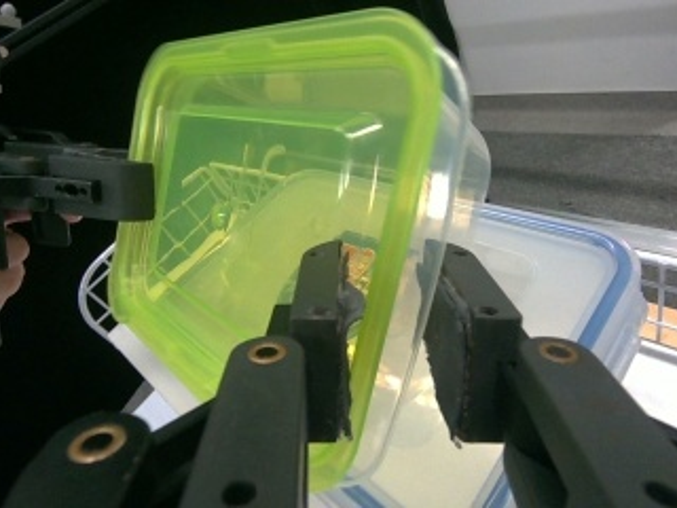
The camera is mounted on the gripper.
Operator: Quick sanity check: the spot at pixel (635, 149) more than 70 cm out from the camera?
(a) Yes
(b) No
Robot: a
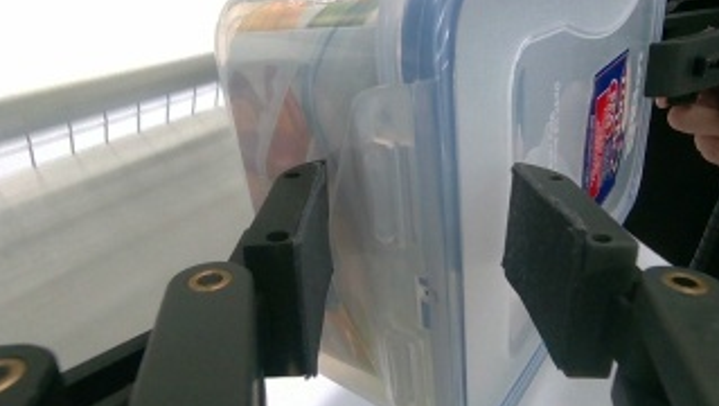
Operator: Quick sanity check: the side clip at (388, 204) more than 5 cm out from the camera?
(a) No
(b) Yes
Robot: b
